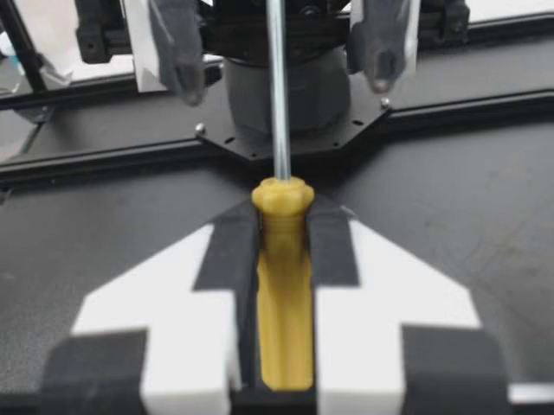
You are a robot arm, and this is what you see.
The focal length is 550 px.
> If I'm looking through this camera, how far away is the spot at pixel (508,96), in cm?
56.7 cm
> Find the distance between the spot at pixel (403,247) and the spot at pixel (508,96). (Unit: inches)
9.4 in
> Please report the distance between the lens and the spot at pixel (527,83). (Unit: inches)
23.9 in
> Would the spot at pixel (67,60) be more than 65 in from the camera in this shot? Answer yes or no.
no
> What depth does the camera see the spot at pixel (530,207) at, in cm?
45.7 cm
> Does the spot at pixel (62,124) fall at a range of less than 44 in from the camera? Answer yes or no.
yes
